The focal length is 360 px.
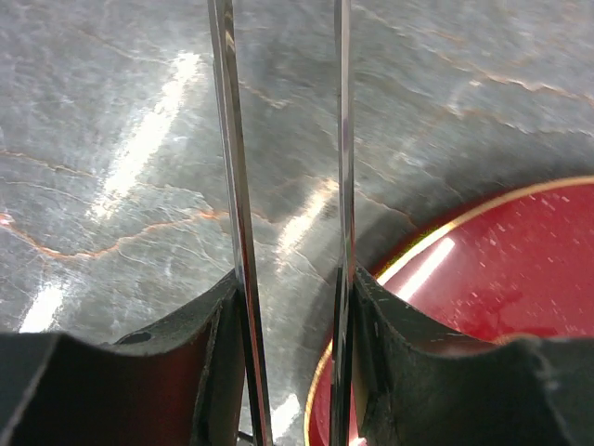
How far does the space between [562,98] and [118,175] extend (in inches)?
9.35

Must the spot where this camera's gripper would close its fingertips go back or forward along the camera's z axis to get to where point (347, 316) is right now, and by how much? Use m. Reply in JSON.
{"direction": "back", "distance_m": 0.028}

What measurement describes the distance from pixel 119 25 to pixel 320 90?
0.09m

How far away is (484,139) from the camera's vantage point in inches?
7.82

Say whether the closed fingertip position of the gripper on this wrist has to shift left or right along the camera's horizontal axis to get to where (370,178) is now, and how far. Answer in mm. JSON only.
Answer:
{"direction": "right", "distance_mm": 39}

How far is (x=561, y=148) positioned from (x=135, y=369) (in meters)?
0.24

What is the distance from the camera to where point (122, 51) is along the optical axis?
0.16m

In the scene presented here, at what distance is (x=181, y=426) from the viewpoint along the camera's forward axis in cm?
6.3

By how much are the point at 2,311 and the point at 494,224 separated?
0.906 feet

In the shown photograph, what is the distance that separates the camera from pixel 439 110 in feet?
0.62

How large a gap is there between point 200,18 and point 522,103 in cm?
17.0

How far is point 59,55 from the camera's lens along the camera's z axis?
154 mm

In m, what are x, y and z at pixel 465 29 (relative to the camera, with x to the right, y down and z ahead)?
(0.080, -0.096, 0.177)

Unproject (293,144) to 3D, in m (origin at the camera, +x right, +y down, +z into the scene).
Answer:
(-0.004, -0.040, 0.183)

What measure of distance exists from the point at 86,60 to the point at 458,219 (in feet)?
0.62

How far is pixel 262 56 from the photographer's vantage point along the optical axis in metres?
0.17

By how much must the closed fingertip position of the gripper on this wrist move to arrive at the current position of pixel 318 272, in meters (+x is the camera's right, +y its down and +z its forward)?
(0.011, 0.008, 0.062)

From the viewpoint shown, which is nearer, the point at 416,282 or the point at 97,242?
the point at 97,242

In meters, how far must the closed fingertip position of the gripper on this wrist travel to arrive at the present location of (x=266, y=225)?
0.05

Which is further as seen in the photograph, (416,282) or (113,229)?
(416,282)

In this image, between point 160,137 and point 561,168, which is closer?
point 160,137

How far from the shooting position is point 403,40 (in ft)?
0.57

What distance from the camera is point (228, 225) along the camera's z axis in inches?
7.58

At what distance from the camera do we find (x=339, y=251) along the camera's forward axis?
0.671 ft

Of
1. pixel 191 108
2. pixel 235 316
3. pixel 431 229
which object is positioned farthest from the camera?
pixel 431 229

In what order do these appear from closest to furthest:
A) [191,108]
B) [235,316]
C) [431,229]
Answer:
[235,316] < [191,108] < [431,229]

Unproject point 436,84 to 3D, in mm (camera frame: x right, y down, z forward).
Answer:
(68, -71, 184)
